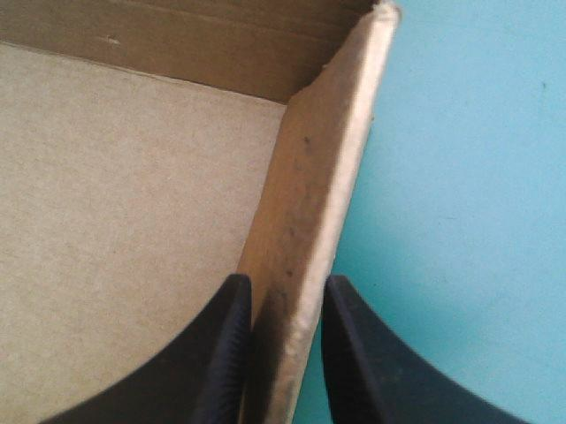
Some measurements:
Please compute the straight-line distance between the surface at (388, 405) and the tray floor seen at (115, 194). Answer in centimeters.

17.5 cm

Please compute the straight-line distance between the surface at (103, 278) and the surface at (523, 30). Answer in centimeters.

21.5 cm

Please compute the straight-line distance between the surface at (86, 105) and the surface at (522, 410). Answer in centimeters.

23.3 cm

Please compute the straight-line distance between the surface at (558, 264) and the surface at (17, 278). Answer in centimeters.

24.0 cm

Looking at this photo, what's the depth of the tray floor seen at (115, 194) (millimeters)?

209 mm

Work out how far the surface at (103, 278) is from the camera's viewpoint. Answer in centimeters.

20.6 cm

